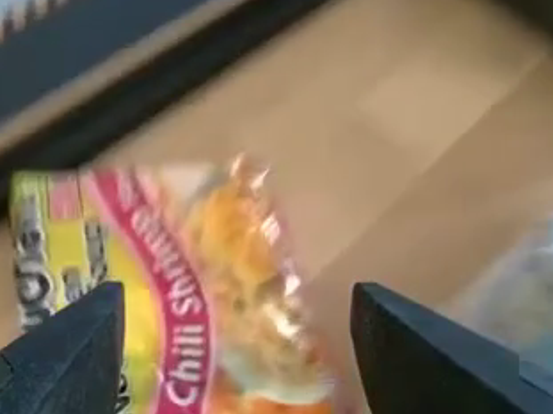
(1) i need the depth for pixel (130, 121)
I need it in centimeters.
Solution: The distance between the lens and pixel (130, 121) is 25.4 centimeters.
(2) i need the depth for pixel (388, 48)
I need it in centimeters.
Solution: The distance between the lens and pixel (388, 48) is 33.1 centimeters.
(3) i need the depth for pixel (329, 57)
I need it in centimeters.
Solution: The distance between the lens and pixel (329, 57) is 31.7 centimeters.
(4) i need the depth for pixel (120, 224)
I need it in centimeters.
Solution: The distance between the lens and pixel (120, 224) is 19.9 centimeters.
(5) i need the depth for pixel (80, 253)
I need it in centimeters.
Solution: The distance between the lens and pixel (80, 253) is 19.1 centimeters.
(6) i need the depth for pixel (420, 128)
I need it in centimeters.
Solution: The distance between the lens and pixel (420, 128) is 31.0 centimeters.
